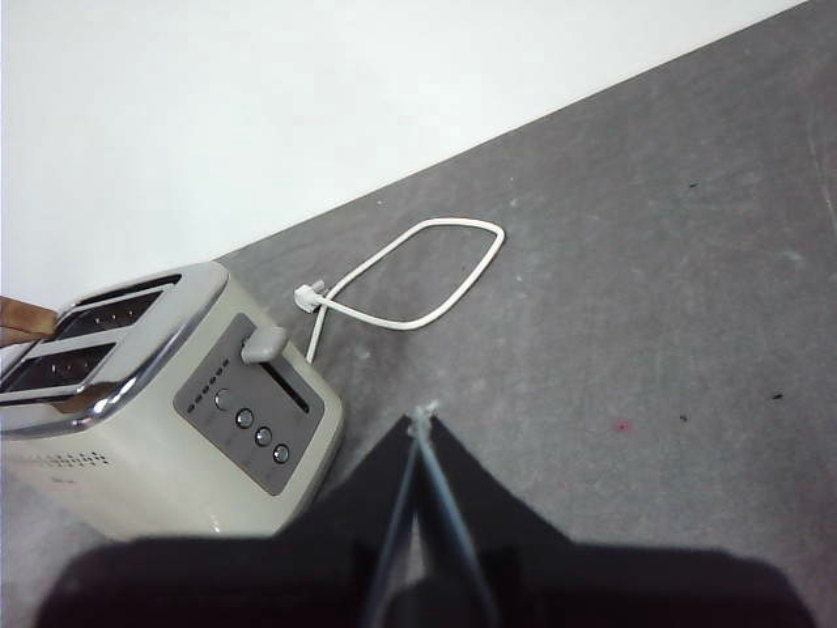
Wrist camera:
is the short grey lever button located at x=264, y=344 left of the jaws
Yes.

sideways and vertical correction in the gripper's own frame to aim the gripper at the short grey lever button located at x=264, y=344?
Left 10.7 cm, down 8.8 cm.

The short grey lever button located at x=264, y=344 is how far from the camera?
~38.8 cm.

